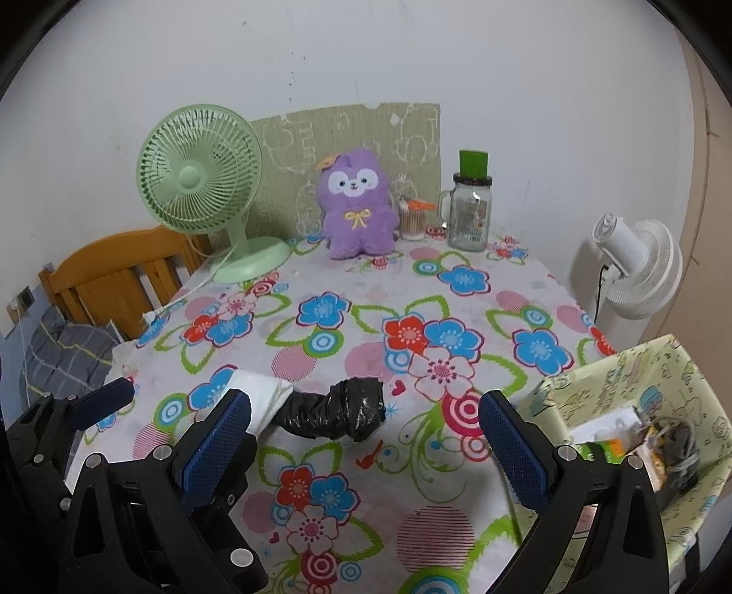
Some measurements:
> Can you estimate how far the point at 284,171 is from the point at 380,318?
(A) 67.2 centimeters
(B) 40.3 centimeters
B
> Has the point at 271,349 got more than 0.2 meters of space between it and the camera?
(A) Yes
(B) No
A
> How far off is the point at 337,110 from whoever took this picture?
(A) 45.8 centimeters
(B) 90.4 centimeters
A
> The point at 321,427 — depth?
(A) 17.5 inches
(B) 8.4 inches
B
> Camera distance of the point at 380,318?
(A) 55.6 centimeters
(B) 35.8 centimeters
B
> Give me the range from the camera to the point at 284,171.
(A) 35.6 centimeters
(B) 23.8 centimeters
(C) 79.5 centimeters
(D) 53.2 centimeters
D
